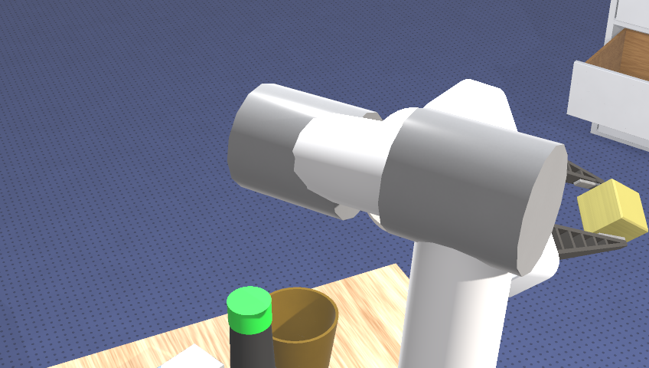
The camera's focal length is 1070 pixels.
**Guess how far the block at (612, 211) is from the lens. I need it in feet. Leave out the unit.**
2.3

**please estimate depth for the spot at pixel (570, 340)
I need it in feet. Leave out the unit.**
7.2

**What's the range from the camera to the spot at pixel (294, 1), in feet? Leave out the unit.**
11.9

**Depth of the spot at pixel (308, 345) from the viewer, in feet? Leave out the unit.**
3.3

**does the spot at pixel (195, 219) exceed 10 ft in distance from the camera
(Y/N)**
N

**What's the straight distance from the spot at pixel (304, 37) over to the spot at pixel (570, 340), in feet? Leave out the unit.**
5.0

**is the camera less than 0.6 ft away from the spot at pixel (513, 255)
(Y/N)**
N

